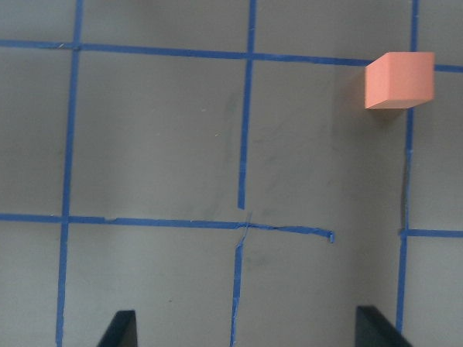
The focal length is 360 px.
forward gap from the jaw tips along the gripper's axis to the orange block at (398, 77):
0.314 metres
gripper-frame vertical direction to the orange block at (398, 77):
Up
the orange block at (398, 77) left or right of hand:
Right
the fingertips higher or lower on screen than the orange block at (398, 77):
Lower
